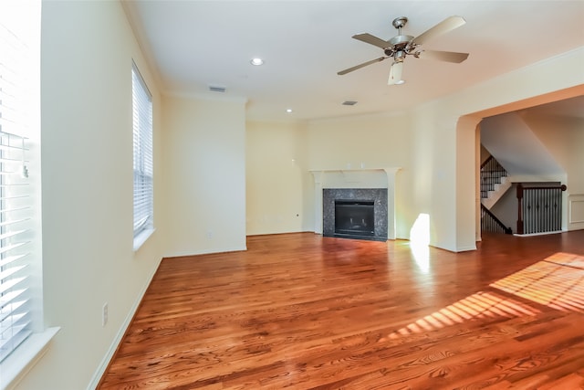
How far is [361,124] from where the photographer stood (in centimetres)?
599

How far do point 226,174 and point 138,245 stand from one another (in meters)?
2.23

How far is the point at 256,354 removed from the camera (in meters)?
1.88

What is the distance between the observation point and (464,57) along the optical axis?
2.42m

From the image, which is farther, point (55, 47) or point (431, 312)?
point (431, 312)

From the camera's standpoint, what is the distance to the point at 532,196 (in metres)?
6.59

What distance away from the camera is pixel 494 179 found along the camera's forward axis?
752cm

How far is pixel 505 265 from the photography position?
3879 mm

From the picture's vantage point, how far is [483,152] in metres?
7.75

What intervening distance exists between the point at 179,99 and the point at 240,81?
121 centimetres

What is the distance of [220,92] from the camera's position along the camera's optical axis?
4312 millimetres

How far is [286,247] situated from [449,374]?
11.8 ft

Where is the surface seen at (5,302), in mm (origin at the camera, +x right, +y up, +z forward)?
(-983, -370, 935)

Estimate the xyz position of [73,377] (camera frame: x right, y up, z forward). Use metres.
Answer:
(-1.05, -0.88, 1.31)

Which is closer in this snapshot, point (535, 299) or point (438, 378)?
point (438, 378)

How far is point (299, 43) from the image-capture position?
282 cm

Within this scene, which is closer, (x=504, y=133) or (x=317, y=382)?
(x=317, y=382)

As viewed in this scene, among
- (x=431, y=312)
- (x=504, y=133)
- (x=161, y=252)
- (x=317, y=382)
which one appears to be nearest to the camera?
(x=317, y=382)

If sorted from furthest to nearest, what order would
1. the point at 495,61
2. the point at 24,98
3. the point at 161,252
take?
the point at 161,252
the point at 495,61
the point at 24,98

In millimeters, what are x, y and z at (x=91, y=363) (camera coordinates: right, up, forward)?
(-1121, -940, 1523)

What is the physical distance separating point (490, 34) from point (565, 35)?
775mm

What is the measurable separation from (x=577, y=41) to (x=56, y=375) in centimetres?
495

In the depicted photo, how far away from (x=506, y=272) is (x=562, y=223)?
188 inches
